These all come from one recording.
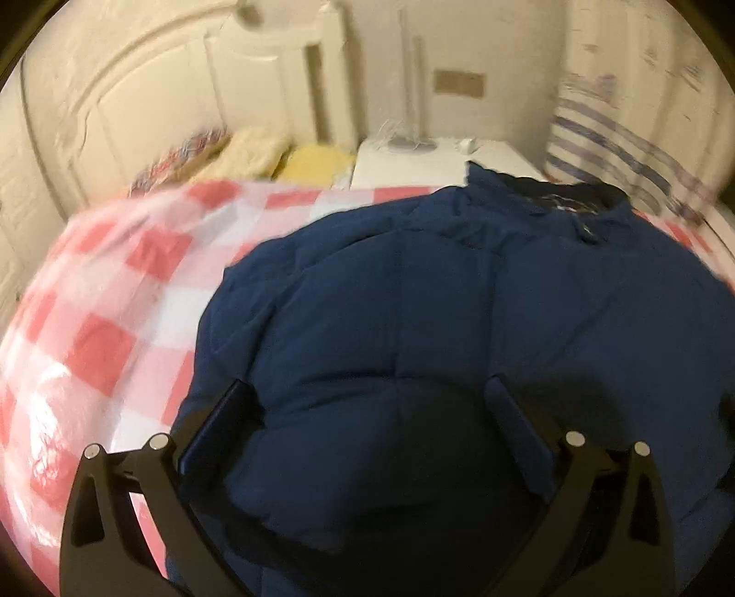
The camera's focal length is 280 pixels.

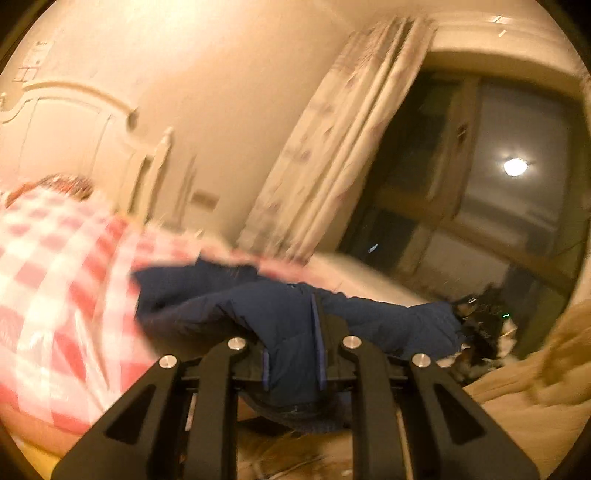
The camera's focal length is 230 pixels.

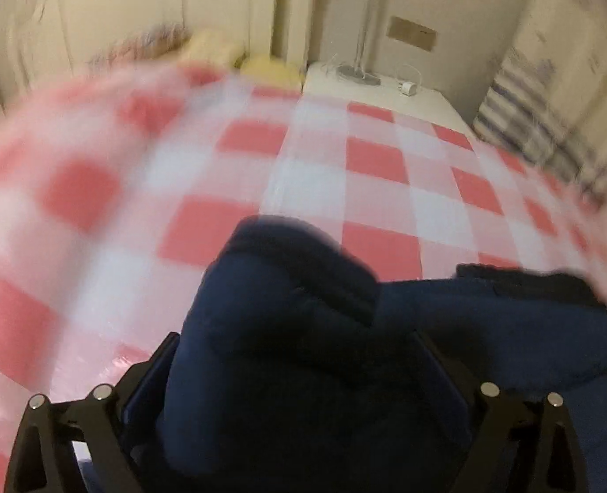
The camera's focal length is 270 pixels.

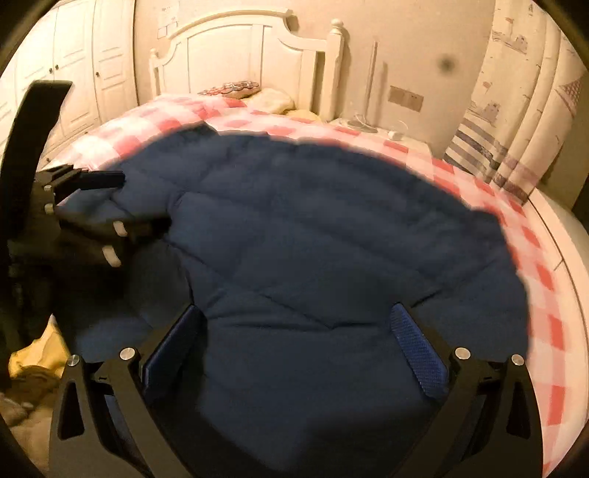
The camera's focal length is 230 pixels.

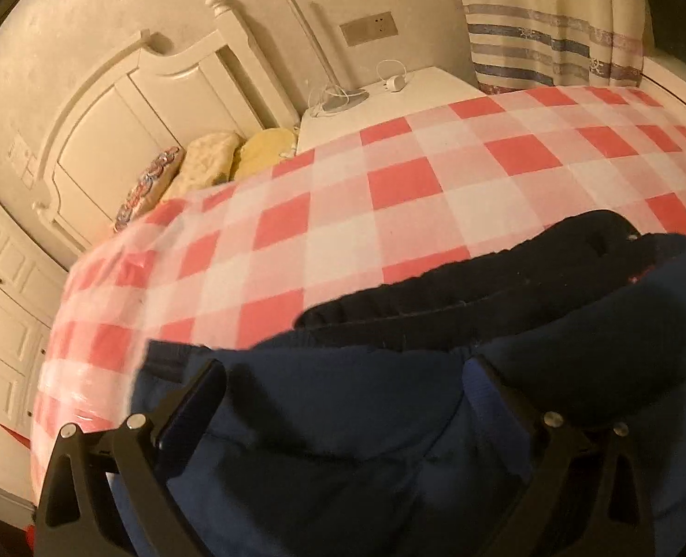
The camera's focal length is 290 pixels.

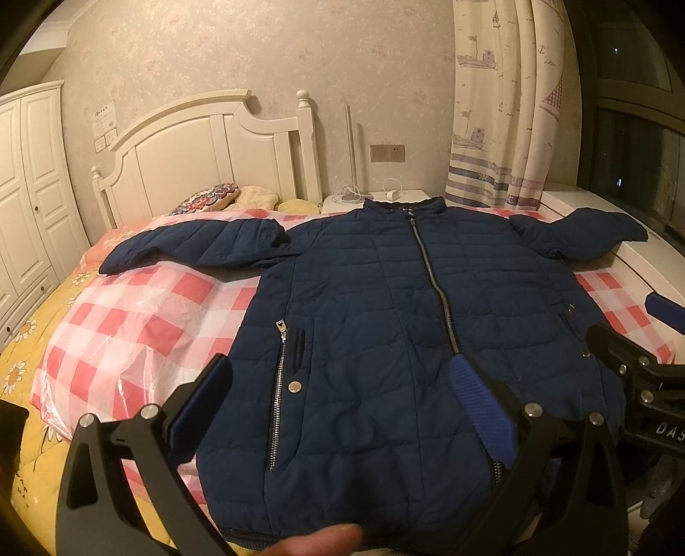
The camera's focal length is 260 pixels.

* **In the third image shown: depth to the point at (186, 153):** 214 mm
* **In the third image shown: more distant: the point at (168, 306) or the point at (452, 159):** the point at (452, 159)
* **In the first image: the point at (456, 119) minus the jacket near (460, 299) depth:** 649 mm
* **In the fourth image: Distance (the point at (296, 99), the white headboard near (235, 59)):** 497 mm
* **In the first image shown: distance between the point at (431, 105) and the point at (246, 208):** 813 mm
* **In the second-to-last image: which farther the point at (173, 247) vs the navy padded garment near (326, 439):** the point at (173, 247)
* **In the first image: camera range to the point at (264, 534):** 73 mm
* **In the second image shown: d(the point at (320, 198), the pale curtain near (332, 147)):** 340 mm
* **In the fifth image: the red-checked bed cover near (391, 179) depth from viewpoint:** 234 mm
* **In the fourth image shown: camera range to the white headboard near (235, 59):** 1007 mm
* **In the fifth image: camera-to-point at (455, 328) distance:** 109 mm
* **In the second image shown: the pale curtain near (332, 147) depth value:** 1168 mm
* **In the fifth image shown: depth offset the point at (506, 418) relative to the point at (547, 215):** -92 mm
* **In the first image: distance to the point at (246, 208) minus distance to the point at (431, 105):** -476 mm
